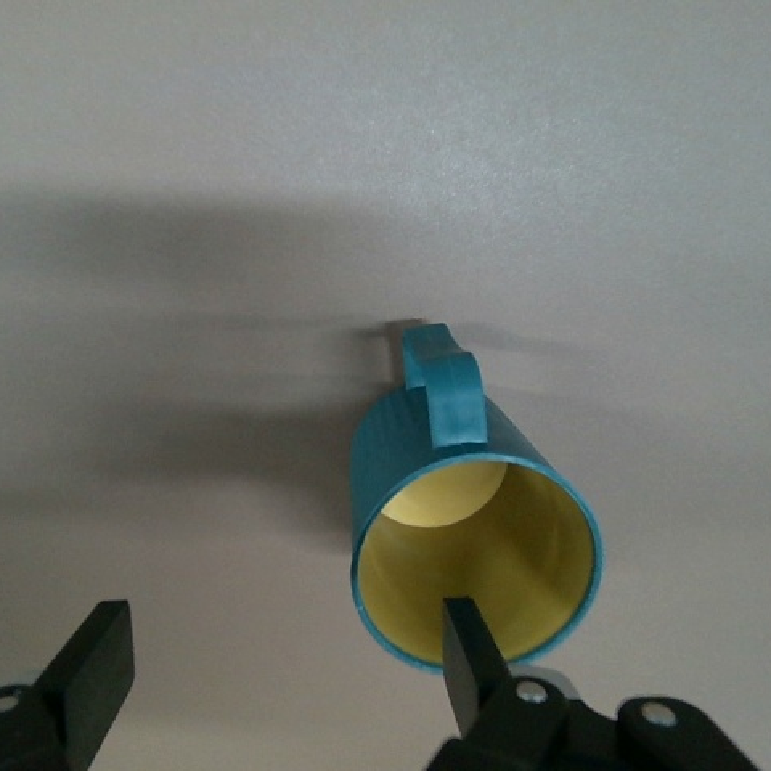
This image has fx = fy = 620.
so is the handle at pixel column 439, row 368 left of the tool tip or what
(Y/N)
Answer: N.
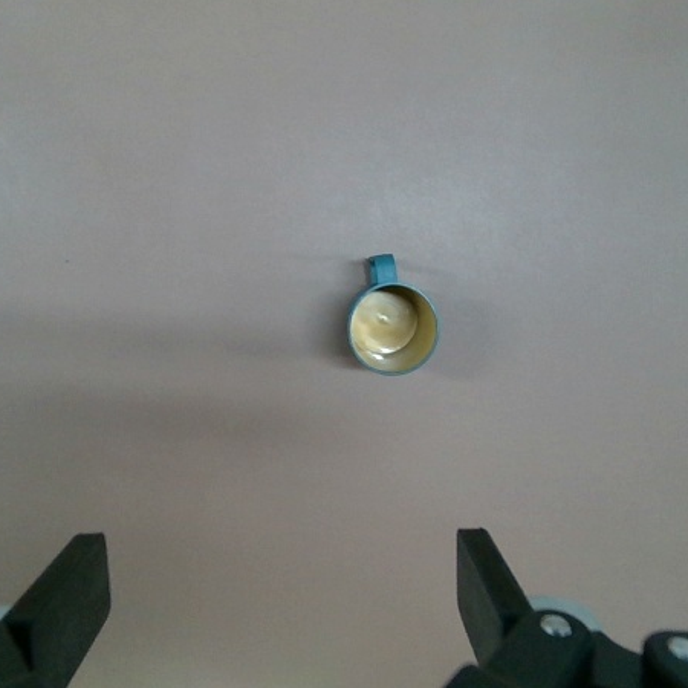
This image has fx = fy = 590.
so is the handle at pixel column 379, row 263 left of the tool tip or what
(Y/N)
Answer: N.
